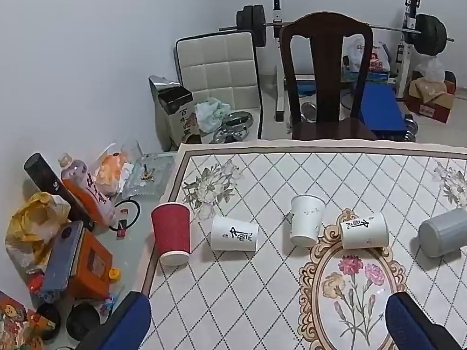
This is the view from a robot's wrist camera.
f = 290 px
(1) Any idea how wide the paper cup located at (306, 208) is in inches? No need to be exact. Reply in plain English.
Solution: The physical width of the paper cup located at (306, 208) comes out to 2 in.
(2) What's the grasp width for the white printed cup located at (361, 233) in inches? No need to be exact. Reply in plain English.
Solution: Side to side, the width of the white printed cup located at (361, 233) is about 2 in.
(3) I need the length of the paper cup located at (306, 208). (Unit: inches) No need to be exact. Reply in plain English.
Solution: In the real world, the longest dimension of the paper cup located at (306, 208) is about 4 in.
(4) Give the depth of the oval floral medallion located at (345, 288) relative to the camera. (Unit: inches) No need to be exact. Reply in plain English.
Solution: The camera depth at the oval floral medallion located at (345, 288) is 20 in.
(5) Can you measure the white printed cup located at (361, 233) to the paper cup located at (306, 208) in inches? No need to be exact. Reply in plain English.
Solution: The direct distance between the white printed cup located at (361, 233) and the paper cup located at (306, 208) works out to 5 in.
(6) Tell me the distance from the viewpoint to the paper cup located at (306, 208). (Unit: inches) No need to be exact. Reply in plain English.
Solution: The paper cup located at (306, 208) sits 21 in from the camera.
